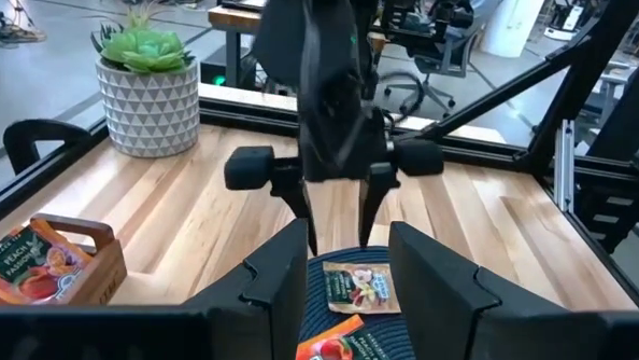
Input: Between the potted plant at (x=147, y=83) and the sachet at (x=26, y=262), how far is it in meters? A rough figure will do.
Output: 0.26
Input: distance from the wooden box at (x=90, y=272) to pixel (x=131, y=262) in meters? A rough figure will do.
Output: 0.07
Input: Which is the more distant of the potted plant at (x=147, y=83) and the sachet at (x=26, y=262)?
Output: potted plant
